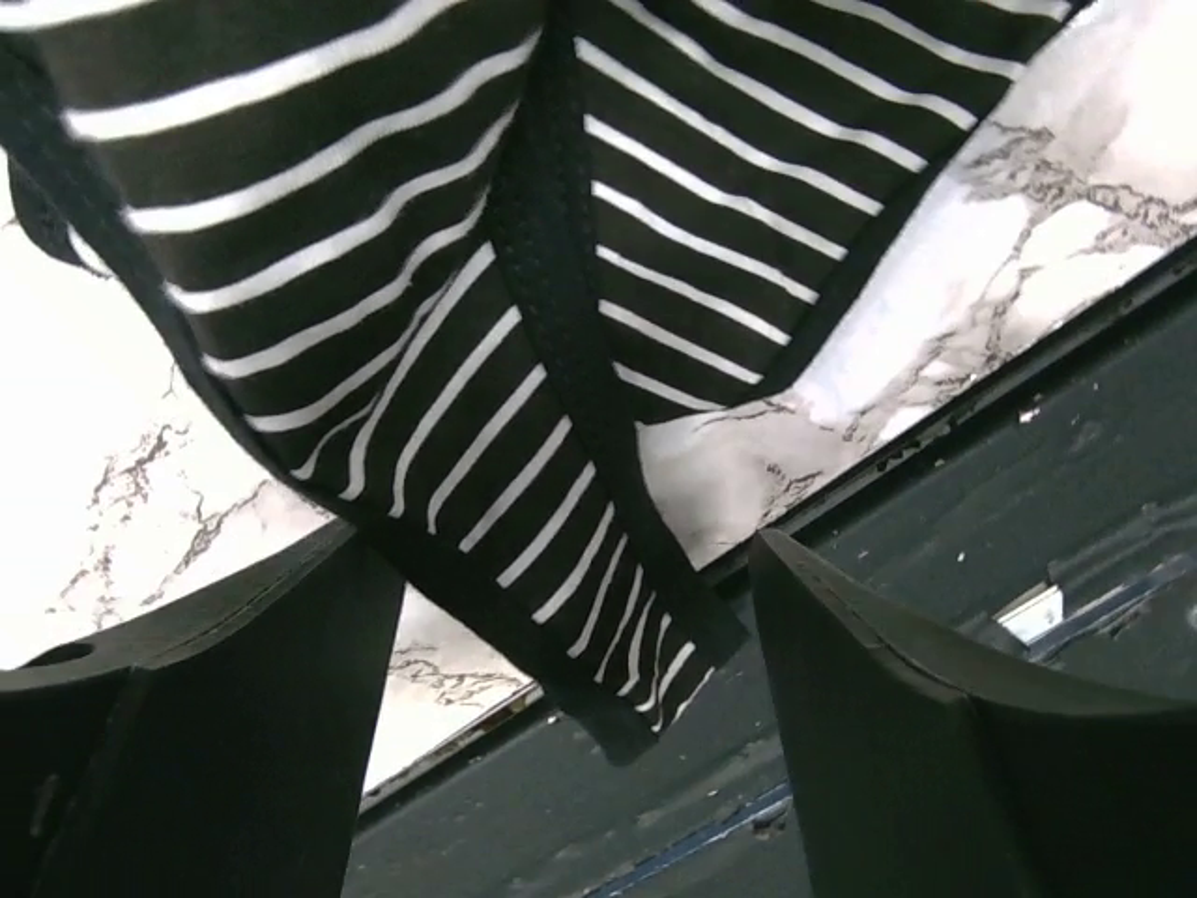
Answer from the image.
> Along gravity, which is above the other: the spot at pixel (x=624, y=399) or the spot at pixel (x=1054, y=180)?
The spot at pixel (x=624, y=399)
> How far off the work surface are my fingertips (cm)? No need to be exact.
2 cm
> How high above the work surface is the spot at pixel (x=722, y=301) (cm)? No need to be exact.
2 cm
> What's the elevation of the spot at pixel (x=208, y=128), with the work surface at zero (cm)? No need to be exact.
7 cm
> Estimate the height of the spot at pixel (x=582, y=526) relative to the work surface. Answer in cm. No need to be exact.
3 cm
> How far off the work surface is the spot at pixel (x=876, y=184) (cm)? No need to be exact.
2 cm
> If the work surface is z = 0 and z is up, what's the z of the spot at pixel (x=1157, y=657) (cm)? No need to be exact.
0 cm
